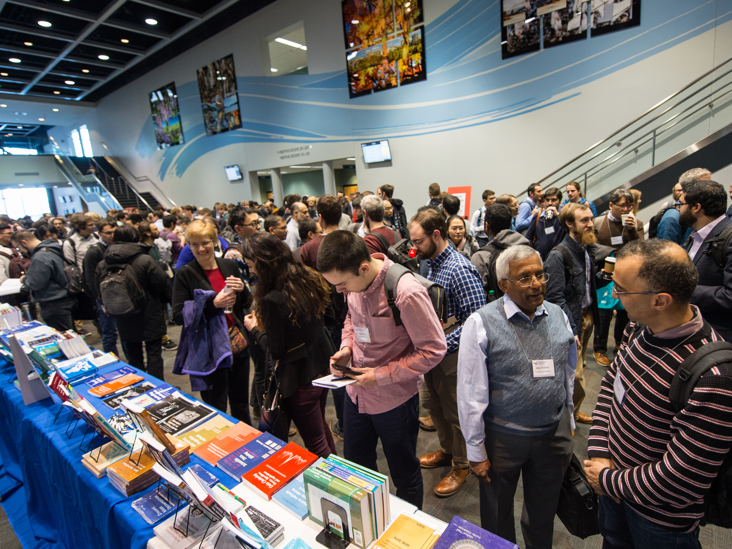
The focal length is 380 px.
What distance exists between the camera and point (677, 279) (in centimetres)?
98

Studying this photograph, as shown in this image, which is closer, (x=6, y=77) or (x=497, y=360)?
(x=497, y=360)

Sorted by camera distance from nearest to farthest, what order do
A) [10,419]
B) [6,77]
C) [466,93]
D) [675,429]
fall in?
1. [675,429]
2. [10,419]
3. [466,93]
4. [6,77]

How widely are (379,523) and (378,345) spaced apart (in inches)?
27.7

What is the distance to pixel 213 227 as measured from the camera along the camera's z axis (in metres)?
2.67

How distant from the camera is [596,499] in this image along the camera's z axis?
1453 millimetres

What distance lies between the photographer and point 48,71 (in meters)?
16.4

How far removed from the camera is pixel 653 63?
5312mm

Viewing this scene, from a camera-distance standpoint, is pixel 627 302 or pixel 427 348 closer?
pixel 627 302

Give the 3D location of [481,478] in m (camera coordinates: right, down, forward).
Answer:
(0.48, 0.83, 1.53)

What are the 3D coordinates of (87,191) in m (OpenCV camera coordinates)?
(-12.69, -3.91, 19.17)

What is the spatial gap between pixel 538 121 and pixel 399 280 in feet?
21.7

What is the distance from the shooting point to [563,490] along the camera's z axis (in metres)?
1.48

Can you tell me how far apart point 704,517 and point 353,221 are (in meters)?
5.85

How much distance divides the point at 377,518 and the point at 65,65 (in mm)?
21166

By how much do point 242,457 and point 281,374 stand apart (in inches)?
18.2

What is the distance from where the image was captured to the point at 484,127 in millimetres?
7461

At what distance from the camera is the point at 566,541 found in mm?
1909

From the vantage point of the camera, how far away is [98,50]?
14.7 metres

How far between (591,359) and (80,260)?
19.9 ft

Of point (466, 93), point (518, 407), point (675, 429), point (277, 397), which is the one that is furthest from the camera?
point (466, 93)

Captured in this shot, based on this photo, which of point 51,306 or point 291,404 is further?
point 51,306

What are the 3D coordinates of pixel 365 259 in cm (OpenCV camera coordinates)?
(1, -6, 159)
